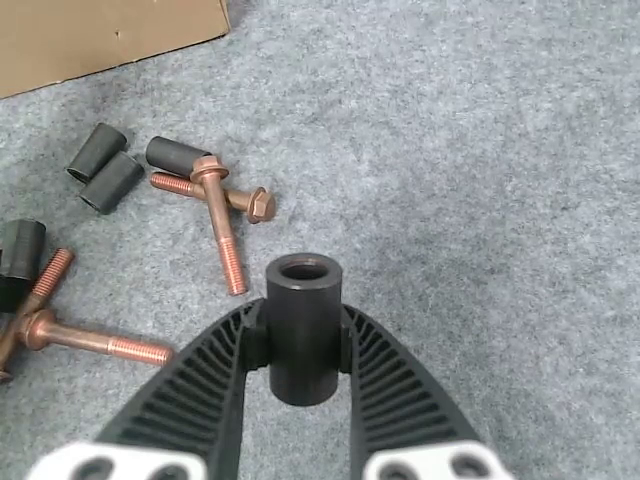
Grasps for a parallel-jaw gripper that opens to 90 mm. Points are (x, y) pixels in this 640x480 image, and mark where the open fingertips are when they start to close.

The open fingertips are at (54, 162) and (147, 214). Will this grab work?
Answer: Yes

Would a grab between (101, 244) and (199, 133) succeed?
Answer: Yes

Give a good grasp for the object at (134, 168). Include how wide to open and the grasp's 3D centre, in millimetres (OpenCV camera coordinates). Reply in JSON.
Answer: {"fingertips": [[82, 215], [241, 177]], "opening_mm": 90, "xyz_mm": [-94, -25, 255]}

